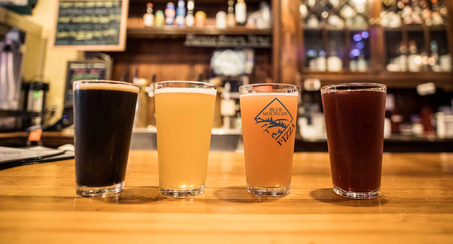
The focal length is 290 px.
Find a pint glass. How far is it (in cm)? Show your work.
Pixel: (184, 135)
Opposite edges: (181, 197), (185, 82)
Apparent span = √((185 − 181)² + (197 − 82)²) = 115 px
True span ≈ 15.7 cm
Distance = focal length × true span / apparent span = 290 × 15.7 / 115 = 39.6 cm
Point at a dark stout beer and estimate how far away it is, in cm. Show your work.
Pixel: (102, 131)
Opposite edges: (98, 186), (106, 82)
Apparent span = √((106 − 98)² + (186 − 82)²) = 104 px
True span ≈ 13.9 cm
Distance = focal length × true span / apparent span = 290 × 13.9 / 104 = 38.8 cm
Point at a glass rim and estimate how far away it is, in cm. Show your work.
Pixel: (353, 85)
Opposite edges: (319, 89), (386, 85)
Apparent span = √((386 − 319)² + (89 − 85)²) = 67 px
True span ≈ 9.1 cm
Distance = focal length × true span / apparent span = 290 × 9.1 / 67 = 39.4 cm
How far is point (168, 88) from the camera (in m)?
0.40
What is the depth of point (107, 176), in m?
0.39
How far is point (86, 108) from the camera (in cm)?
38.5
